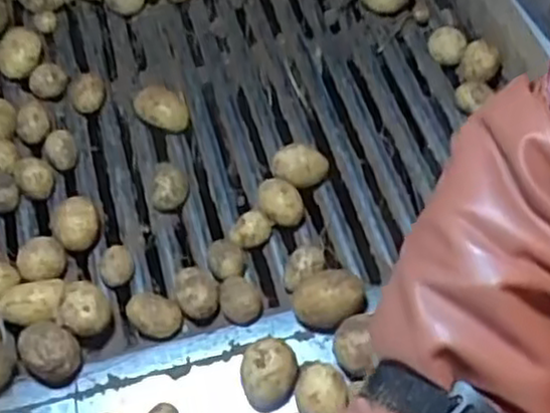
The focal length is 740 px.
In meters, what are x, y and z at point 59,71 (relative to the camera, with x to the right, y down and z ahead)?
(-0.221, -0.138, 0.766)

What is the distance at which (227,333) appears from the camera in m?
0.61

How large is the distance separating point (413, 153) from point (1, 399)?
439mm

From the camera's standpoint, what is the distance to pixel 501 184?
32.7 cm

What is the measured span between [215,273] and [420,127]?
26.2 centimetres

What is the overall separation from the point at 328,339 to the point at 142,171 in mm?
263

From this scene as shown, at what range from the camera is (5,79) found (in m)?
0.79

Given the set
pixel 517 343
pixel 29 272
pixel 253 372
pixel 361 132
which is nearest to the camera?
pixel 517 343

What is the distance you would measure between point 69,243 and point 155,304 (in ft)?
0.32

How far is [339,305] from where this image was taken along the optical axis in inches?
22.95

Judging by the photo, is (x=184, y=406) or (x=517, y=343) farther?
(x=184, y=406)

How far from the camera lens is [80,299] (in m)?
0.58

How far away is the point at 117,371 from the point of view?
592mm

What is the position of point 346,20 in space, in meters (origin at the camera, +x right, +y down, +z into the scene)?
(0.077, -0.200, 0.817)

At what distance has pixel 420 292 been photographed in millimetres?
333

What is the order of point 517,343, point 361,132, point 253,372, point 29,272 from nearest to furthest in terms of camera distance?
point 517,343 < point 253,372 < point 29,272 < point 361,132

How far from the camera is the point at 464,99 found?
2.432 ft

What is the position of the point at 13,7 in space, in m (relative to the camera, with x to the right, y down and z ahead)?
(-0.309, -0.234, 0.883)

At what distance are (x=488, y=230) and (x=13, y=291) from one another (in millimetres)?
413

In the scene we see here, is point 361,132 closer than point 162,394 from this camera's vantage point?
No

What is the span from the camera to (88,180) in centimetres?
74.3

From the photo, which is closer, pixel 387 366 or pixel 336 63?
pixel 387 366

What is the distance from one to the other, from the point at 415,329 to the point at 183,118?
0.46 meters
